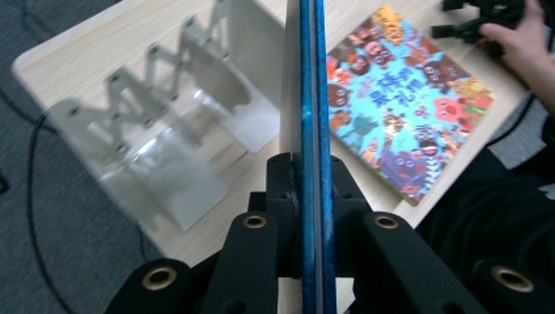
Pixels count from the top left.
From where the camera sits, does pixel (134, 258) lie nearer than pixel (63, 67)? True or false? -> false
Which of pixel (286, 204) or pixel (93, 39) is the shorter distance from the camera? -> pixel (286, 204)
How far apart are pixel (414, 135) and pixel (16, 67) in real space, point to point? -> around 61.7 centimeters
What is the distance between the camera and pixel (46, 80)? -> around 42.6 centimeters
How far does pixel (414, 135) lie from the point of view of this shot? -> around 44.5 centimeters
